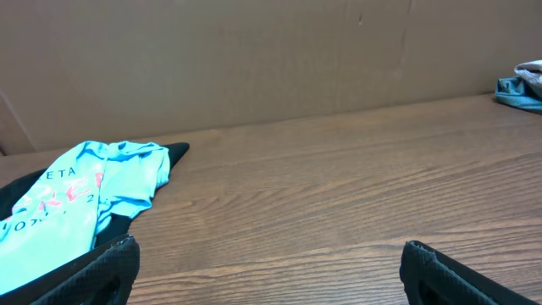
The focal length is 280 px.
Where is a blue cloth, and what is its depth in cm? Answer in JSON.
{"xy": [518, 94], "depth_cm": 56.7}
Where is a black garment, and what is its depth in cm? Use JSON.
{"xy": [13, 193], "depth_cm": 42.4}
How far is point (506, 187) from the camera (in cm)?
36.4
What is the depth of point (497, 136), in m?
0.482
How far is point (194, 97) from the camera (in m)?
0.574
